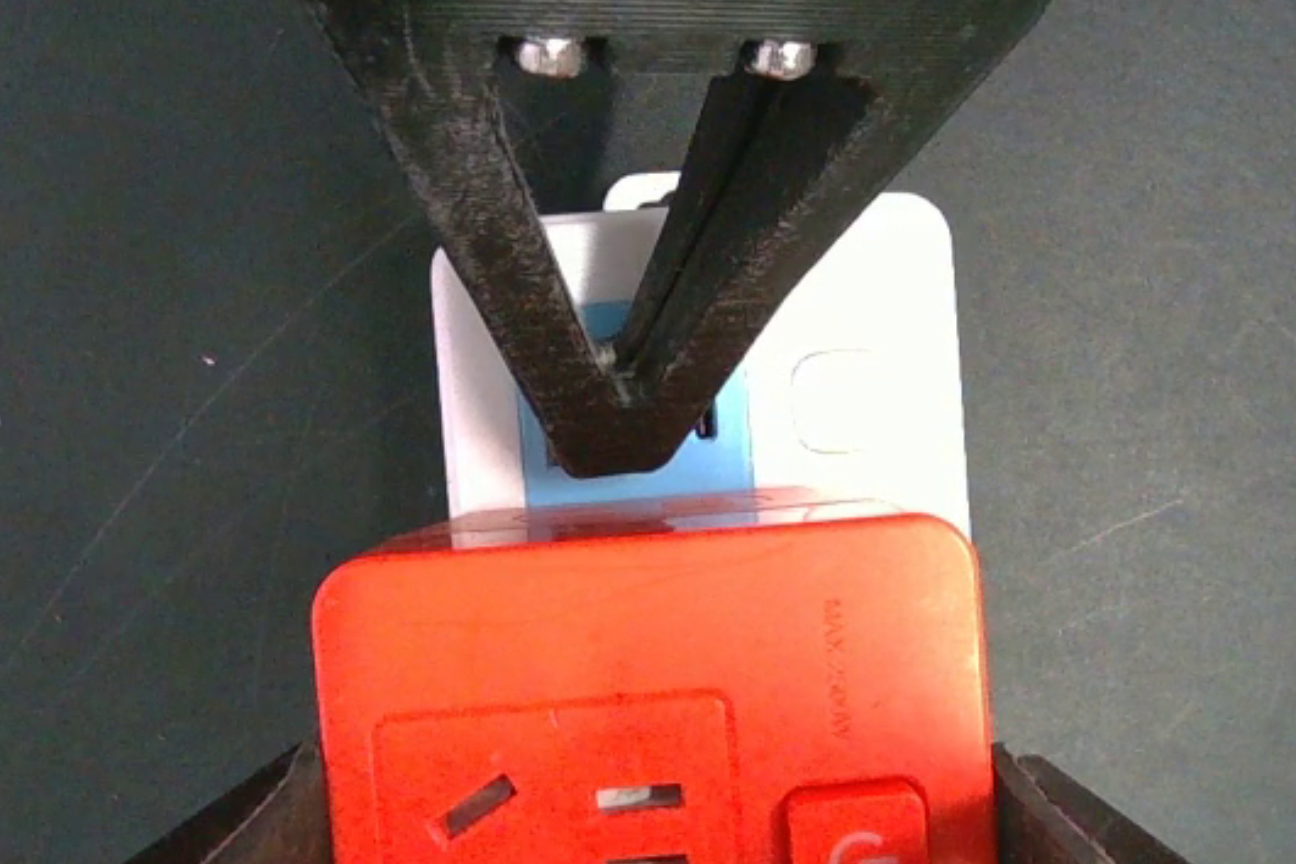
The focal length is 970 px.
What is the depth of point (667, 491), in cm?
13.9
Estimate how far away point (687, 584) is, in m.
0.08
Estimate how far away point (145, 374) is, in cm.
16.7
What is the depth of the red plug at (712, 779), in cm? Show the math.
Real span ≈ 5.7 cm
Opposite edges: (333, 799), (989, 765)
Span in the image = sqrt((989 - 333)^2 + (799 - 765)^2) = 657 px
Distance from the camera = focal length * real span / span in the image = 970 * 5.7 / 657 = 8.4 cm
